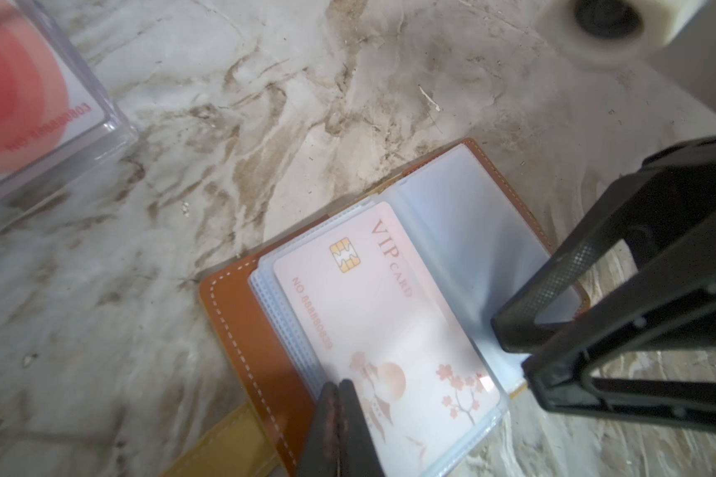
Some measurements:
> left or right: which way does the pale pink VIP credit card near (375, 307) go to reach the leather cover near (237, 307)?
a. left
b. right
a. left
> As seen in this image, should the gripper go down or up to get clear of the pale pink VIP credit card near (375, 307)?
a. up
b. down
b. down
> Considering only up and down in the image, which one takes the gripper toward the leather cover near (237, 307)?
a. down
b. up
b. up
